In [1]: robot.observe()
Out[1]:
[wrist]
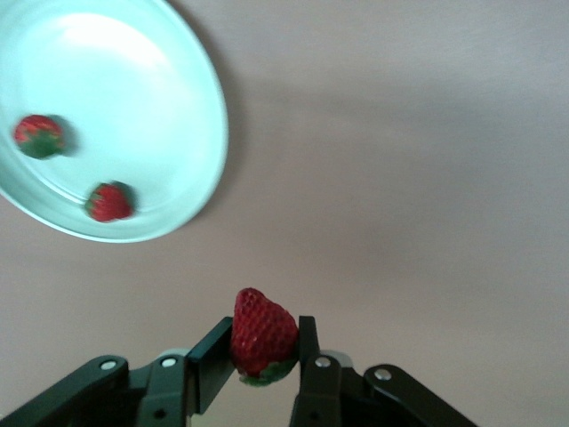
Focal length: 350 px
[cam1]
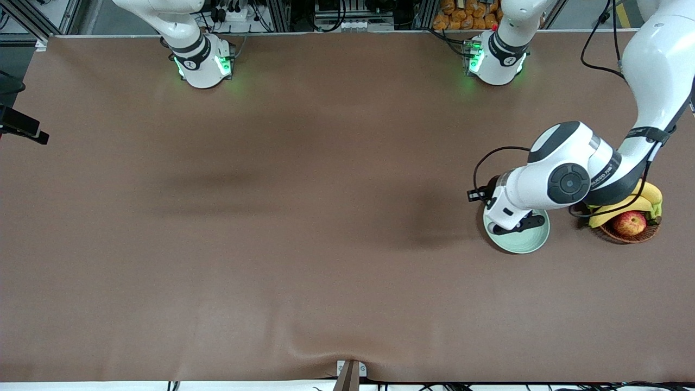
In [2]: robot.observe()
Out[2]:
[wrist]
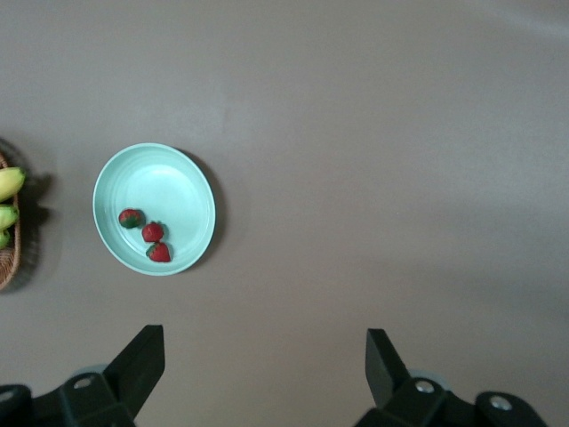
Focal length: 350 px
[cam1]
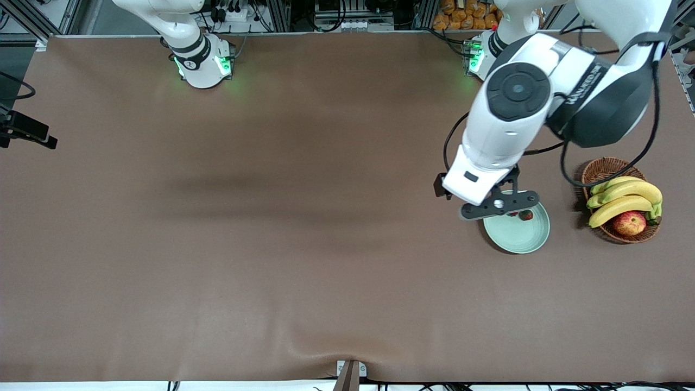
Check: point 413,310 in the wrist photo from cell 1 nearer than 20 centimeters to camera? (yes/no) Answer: no
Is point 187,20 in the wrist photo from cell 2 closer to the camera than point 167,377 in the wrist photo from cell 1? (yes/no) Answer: no
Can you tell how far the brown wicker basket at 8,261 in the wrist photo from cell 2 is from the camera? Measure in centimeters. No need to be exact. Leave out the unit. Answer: 58
